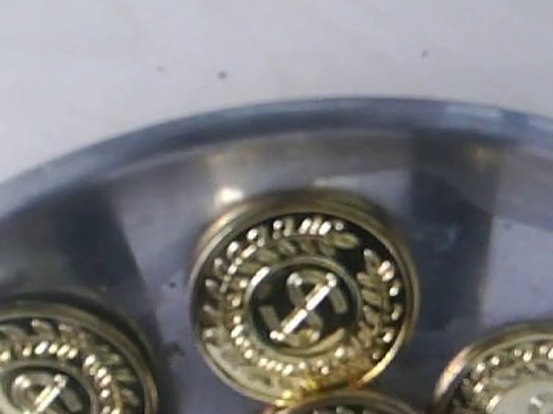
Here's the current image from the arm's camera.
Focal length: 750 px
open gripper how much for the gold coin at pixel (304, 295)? About 34mm across.
